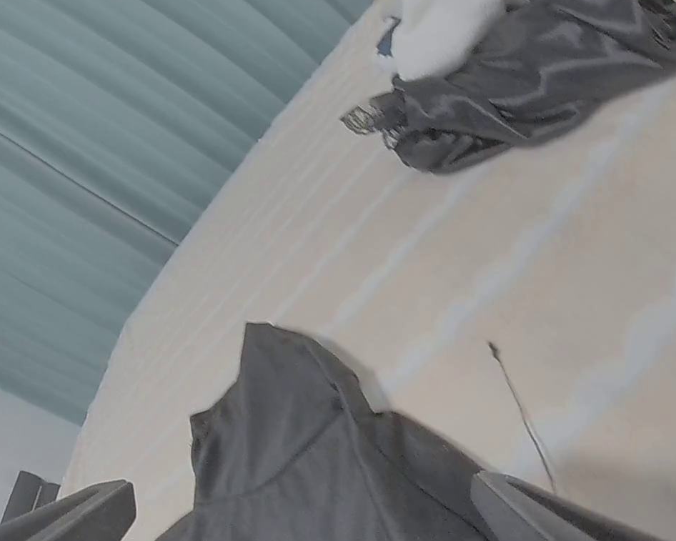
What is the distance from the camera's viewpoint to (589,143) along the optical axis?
182 mm

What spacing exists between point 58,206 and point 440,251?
5.763ft

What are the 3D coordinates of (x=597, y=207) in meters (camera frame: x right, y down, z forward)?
(0.125, -0.032, 0.161)

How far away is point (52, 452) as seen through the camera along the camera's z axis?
1795 mm

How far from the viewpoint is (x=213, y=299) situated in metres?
0.557

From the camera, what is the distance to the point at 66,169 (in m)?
1.313

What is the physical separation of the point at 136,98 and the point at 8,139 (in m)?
0.624

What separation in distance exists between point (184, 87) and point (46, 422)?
2262 millimetres

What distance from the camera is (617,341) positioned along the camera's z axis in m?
0.125

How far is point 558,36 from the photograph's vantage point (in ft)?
0.597

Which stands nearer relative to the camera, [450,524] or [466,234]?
[450,524]

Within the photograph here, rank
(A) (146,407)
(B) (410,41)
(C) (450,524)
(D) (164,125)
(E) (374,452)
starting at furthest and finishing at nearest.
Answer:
(D) (164,125)
(A) (146,407)
(B) (410,41)
(E) (374,452)
(C) (450,524)

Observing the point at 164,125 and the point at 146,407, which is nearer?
the point at 146,407

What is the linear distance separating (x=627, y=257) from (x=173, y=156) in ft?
5.164

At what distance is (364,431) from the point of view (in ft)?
0.550

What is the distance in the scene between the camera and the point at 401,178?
0.316 metres

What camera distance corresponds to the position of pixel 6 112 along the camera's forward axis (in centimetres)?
112.5

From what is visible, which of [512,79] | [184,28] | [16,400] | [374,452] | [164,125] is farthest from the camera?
[16,400]

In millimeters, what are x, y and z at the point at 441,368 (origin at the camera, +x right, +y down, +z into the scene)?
(53, 48, 181)

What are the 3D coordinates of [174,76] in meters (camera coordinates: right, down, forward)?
(-0.613, -0.764, 1.267)

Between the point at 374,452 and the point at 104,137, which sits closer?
the point at 374,452

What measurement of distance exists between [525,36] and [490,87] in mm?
40

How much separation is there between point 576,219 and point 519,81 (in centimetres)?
10.0
